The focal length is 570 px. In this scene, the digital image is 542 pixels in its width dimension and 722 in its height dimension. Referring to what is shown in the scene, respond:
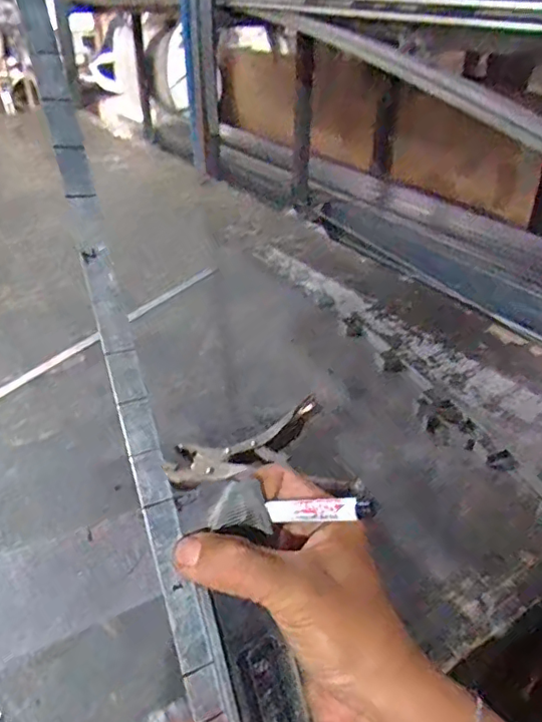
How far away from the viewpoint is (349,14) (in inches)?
42.32

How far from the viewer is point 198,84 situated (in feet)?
4.710

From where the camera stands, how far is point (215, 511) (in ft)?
0.945

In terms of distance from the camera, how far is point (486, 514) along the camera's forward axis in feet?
1.865

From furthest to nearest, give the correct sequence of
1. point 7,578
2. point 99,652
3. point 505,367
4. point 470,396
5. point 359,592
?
point 505,367 → point 470,396 → point 99,652 → point 359,592 → point 7,578

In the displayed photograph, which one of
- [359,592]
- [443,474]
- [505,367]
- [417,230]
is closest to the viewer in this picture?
[359,592]

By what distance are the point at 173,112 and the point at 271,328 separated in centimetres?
199.7

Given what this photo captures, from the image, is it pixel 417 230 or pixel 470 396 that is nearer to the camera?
pixel 470 396

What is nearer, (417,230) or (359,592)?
(359,592)

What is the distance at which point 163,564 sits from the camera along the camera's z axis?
272 mm

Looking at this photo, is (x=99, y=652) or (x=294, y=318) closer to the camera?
(x=99, y=652)

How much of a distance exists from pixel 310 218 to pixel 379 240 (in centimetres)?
22.2

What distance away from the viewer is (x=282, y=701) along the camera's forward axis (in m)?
0.290

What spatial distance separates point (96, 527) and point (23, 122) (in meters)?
2.056

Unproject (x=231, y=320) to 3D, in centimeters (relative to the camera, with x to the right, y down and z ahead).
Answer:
(-6.2, -6.3, 88.4)

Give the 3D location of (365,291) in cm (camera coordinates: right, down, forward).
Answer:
(16.7, -12.3, 100.6)

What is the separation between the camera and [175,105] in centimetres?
247.0

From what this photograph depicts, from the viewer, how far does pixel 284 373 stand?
0.775 m

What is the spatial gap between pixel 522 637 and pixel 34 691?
2.161 ft

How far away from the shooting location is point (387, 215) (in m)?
1.679

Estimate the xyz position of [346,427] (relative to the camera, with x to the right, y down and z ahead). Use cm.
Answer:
(9.2, 8.1, 68.9)

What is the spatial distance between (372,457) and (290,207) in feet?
4.171

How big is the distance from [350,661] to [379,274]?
32.03 inches
